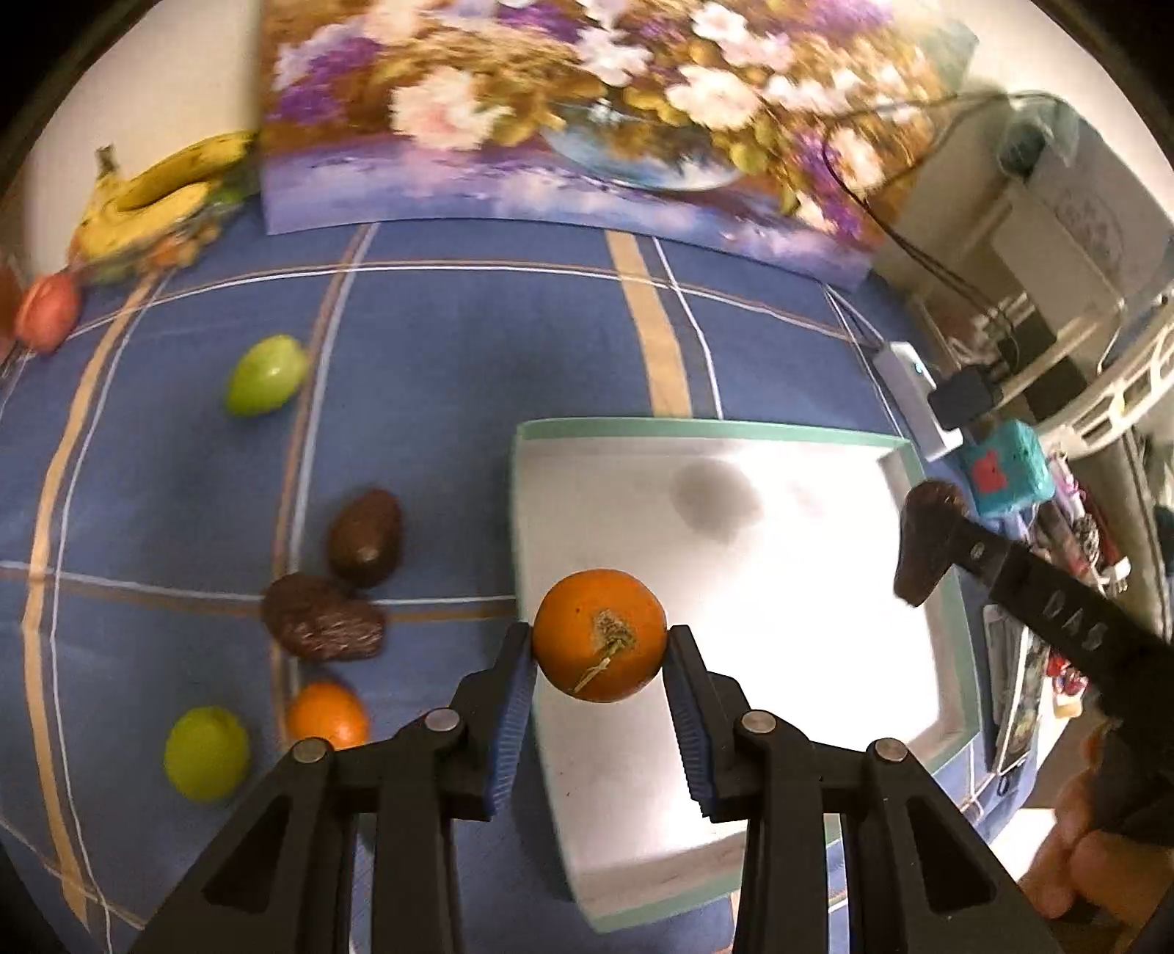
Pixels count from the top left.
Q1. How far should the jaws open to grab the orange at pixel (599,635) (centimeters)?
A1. about 3.3 centimeters

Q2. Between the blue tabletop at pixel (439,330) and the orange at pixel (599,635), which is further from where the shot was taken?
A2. the blue tabletop

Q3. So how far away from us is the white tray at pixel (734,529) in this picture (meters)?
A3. about 0.241 meters

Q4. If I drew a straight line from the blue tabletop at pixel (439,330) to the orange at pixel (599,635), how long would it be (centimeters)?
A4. about 21.8 centimeters

